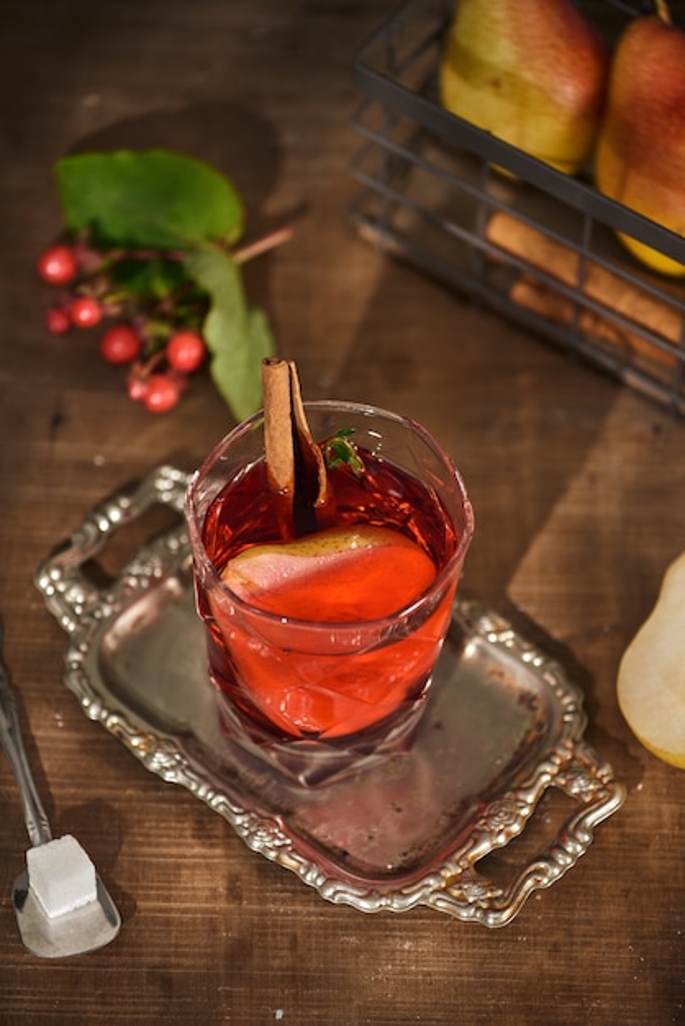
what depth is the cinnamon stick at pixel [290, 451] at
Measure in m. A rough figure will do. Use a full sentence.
The distance from the camera to the cinnamon stick at pixel [290, 451] is 0.67 m.
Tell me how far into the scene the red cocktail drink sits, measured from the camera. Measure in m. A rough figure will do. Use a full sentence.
In this image, the depth of the red cocktail drink is roughly 0.66 m.
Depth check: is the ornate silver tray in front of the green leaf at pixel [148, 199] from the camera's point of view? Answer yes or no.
Yes
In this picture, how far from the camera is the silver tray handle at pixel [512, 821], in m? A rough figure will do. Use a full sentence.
The camera sees the silver tray handle at pixel [512, 821] at a depth of 0.70 m.
